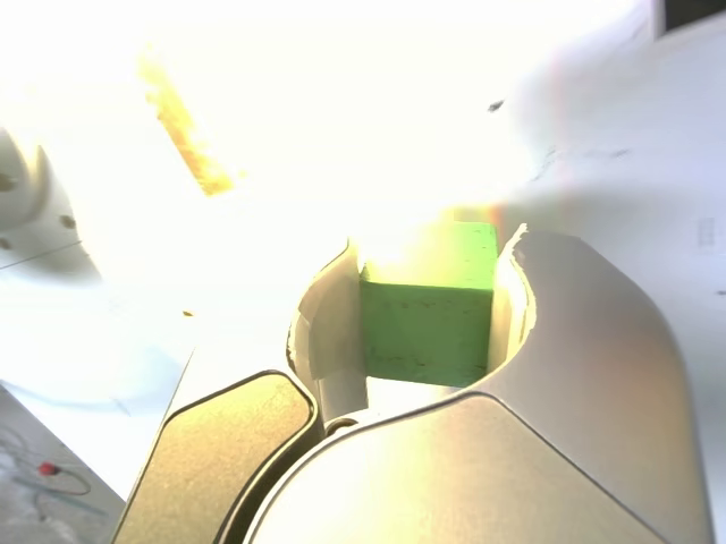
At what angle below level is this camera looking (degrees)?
54
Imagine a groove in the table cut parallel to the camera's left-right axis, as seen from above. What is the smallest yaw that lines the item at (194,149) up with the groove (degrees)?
64
